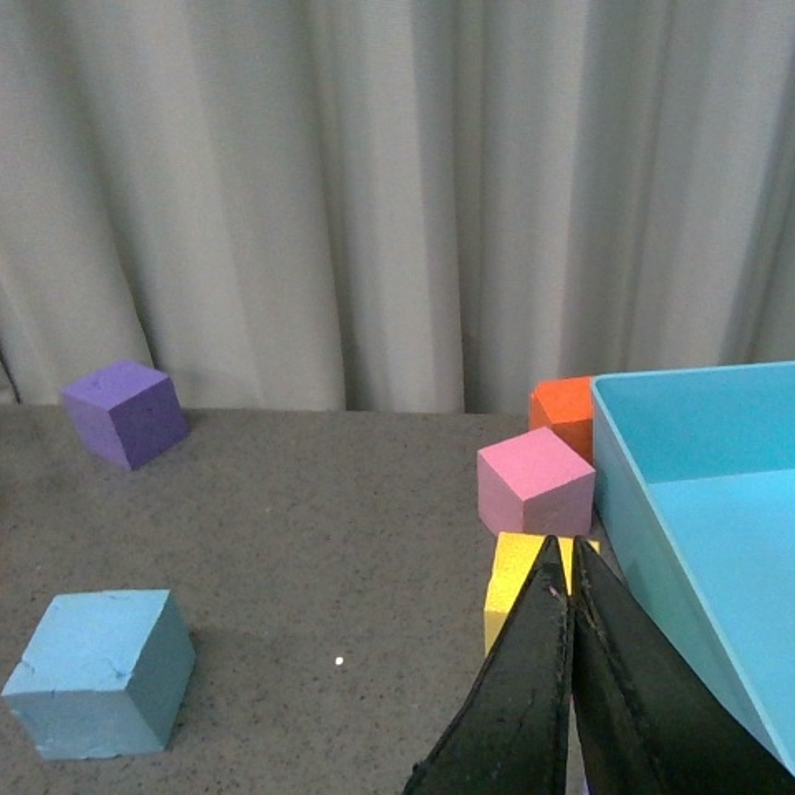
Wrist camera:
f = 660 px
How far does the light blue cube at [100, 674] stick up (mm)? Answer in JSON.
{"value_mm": 63}
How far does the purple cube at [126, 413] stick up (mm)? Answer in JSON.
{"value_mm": 62}
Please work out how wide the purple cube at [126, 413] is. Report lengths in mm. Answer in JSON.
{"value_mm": 86}
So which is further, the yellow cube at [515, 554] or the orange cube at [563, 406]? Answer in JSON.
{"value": "orange cube"}
